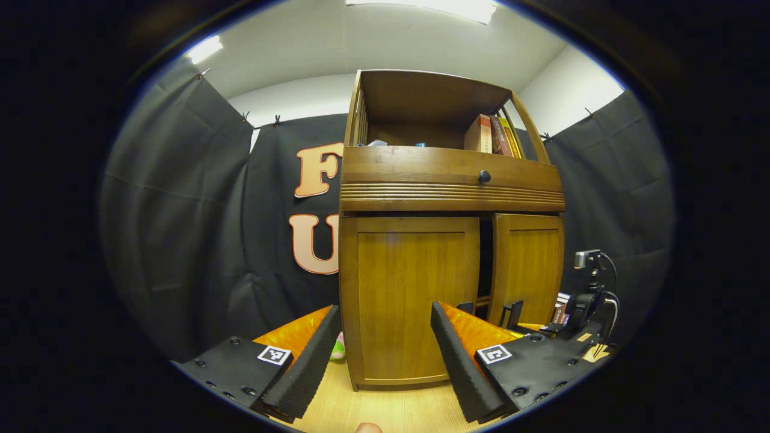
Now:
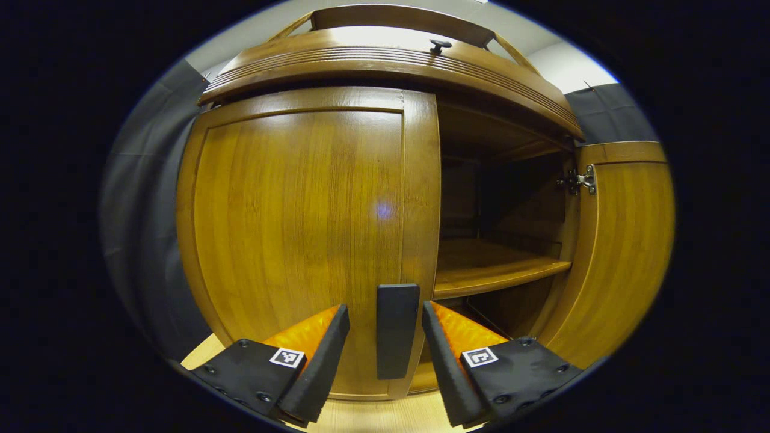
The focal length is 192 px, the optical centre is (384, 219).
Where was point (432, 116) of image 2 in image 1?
[477, 231]
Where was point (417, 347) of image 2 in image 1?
hidden
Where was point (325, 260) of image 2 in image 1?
[434, 295]
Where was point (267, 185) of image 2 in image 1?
[409, 267]
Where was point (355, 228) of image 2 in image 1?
[447, 282]
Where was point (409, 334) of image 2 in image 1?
hidden
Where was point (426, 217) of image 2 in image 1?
[473, 275]
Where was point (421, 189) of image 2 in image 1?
[472, 265]
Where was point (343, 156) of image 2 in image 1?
[443, 254]
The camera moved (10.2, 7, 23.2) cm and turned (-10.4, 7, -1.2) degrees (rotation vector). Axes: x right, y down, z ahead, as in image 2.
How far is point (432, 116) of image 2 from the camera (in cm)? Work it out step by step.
Same point in image 1: (477, 231)
Lens distortion: too large to triangulate
Estimated depth: about 14.7 cm
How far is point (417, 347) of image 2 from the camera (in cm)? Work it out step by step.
Same point in image 1: hidden, so can't triangulate
Estimated depth: about 16.6 cm
